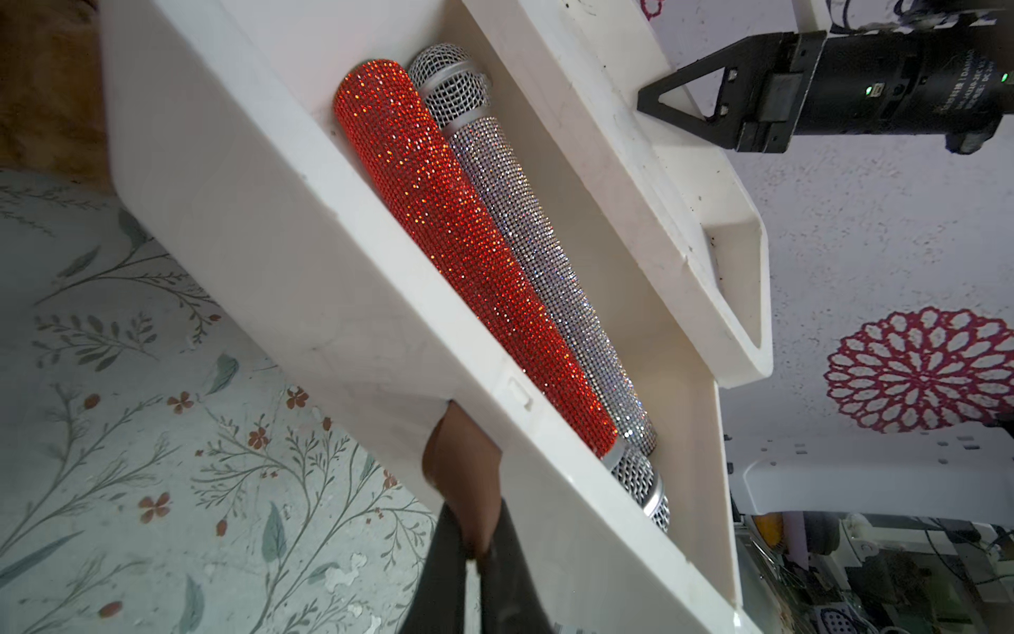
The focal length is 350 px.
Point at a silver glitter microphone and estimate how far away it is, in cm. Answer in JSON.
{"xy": [449, 80], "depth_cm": 18.0}
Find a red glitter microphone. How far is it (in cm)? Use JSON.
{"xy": [392, 130], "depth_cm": 16.2}
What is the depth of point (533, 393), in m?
0.09
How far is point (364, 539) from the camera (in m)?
0.26
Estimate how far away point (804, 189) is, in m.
0.52
